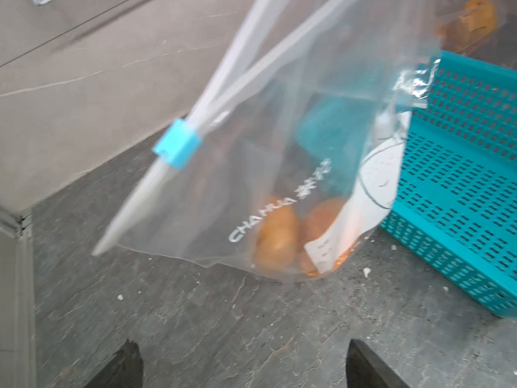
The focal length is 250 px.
The lateral correction needed for the teal basket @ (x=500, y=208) is to the right.
The teal basket lies at roughly 34.8 centimetres from the camera.
